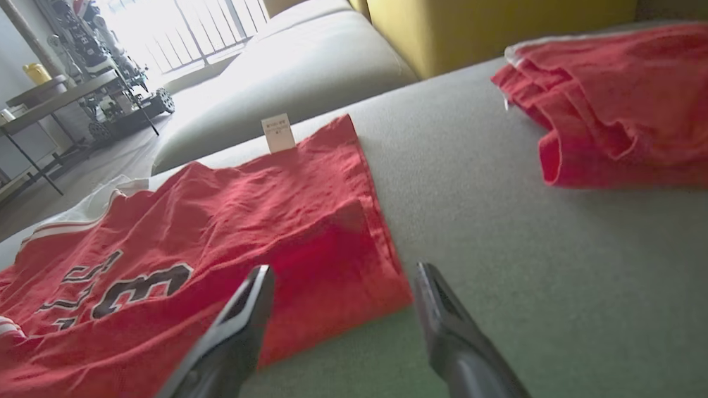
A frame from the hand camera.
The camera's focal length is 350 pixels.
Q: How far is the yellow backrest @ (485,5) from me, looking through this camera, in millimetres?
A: 541
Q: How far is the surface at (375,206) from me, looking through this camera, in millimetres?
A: 237
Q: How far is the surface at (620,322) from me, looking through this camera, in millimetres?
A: 142
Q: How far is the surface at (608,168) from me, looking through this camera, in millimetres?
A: 192
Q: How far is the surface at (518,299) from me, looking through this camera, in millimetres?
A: 162
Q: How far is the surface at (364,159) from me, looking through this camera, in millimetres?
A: 294
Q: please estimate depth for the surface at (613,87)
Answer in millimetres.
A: 203
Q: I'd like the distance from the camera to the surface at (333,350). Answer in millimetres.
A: 166
